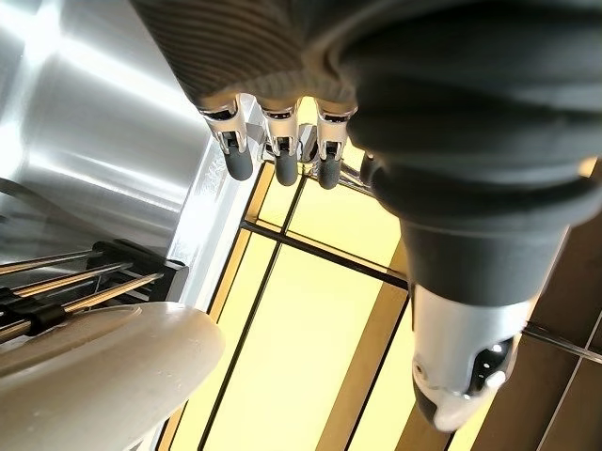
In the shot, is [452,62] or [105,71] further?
[105,71]

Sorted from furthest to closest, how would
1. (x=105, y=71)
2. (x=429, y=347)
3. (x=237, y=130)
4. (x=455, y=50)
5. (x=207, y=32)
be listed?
1. (x=105, y=71)
2. (x=237, y=130)
3. (x=429, y=347)
4. (x=207, y=32)
5. (x=455, y=50)

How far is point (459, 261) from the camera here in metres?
0.074

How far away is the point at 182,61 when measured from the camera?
0.080 metres

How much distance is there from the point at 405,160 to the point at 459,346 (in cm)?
6.2

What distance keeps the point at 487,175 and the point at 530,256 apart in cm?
2.7

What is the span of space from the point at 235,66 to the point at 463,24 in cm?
5.7

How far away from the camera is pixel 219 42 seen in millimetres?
72

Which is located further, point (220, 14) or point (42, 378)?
point (42, 378)

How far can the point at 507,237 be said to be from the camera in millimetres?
66

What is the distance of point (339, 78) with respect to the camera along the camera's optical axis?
69 mm

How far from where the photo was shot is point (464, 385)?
0.320 ft

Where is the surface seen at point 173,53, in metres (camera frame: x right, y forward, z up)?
(-0.035, 0.078, 0.050)

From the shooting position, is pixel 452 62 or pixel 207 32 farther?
pixel 207 32

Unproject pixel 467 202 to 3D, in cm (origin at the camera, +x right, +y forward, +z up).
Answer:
(3.3, 6.1, 0.8)

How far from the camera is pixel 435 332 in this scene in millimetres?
92

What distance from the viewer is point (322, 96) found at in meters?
0.090

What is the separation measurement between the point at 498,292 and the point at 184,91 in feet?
0.363

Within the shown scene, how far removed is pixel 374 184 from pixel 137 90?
16.52 inches

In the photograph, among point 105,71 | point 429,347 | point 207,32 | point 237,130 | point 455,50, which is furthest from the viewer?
point 105,71

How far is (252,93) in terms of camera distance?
9.2cm

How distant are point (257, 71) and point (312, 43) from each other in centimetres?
2.4

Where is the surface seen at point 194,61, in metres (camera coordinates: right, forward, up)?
(-0.031, 0.080, 0.049)
